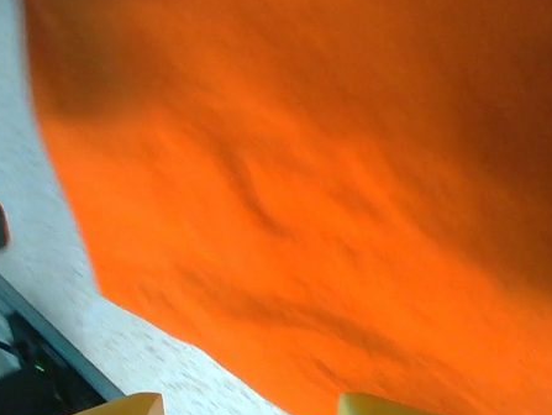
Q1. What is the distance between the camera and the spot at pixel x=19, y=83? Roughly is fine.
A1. I'd estimate 12 inches.

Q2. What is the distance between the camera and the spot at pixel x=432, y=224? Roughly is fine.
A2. I'd estimate 5 inches.

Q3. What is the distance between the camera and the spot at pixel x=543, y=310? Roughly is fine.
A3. I'd estimate 5 inches.

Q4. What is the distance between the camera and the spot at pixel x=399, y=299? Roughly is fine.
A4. I'd estimate 6 inches.

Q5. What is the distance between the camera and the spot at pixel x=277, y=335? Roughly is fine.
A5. I'd estimate 7 inches.

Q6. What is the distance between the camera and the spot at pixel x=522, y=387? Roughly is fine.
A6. I'd estimate 5 inches.

